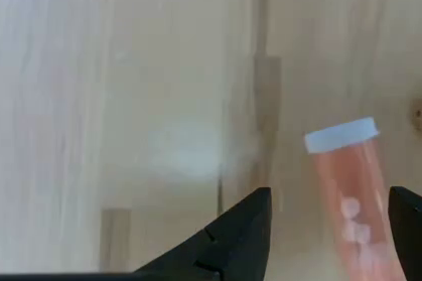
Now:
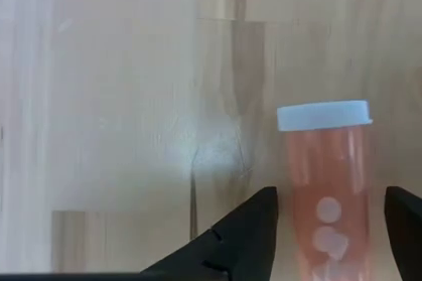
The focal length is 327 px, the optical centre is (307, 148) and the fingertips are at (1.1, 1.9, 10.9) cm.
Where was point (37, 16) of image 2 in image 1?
[96, 48]
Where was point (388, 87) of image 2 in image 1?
[379, 110]
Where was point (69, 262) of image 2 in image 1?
[115, 252]
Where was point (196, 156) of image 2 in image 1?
[223, 167]
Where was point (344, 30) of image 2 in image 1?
[345, 65]
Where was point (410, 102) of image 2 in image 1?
[396, 121]
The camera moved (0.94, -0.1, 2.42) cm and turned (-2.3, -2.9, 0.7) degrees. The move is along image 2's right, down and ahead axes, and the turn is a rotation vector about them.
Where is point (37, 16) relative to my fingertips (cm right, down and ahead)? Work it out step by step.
Match in image 1: (96, 48)
Lens distortion: small
With the camera's turn undone = (96, 48) rotated by (2.3, 2.9, -0.7) degrees = (115, 39)
Disparity in x = 115 - 37 = 78 px
Pixels from centre = 115 - 307 = -192 px
Depth = (focal length * move right - pixels from centre * move ahead) / disparity = (327 * 0.94 - (-192) * 2.42) / 78 = (307.38 - (-464.64)) / 78 = 772.02 / 78 = 9.9 cm
Right of the camera: about -8.3 cm
Down from the camera: about -4.1 cm
From the fingertips = (right, down, depth) - fingertips = (-8.3, -4.1, 9.9) - (1.1, 1.9, 10.9) = (-9.4, -6.0, -1.0) cm
Is that point where the fingertips would close? no
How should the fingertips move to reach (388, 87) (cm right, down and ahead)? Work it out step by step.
Match in image 1: (379, 110)
Lens distortion: small
With the camera's turn undone = (379, 110) rotated by (2.3, 2.9, -0.7) degrees = (396, 95)
Disparity in x = 396 - 388 = 8 px, too small to triangulate
Estimated depth: about 11.0 cm
Right of the camera = (x - centre x) * depth / focal length = (388 - 307) * 11.0 / 327 = 2.7 cm
Down from the camera = (y - centre y) * depth / focal length = (87 - 148) * 11.0 / 327 = -2.1 cm
From the fingertips = (right, down, depth) - fingertips = (2.7, -2.1, 11.0) - (1.1, 1.9, 10.9) = (1.6, -4.0, 0.1) cm
Is that point where the fingertips would close? no
